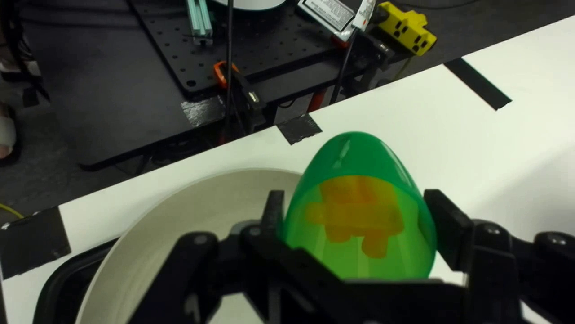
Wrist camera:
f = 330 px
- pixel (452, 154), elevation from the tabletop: 0.000m
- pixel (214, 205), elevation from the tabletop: 0.035m
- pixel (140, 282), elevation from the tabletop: 0.027m
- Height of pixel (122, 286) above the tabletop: 0.037m
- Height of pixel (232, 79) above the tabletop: 0.023m
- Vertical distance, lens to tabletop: 0.311m
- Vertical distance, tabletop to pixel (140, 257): 0.039m
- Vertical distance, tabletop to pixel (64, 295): 0.025m
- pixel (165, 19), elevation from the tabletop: 0.015m
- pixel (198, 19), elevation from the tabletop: 0.037m
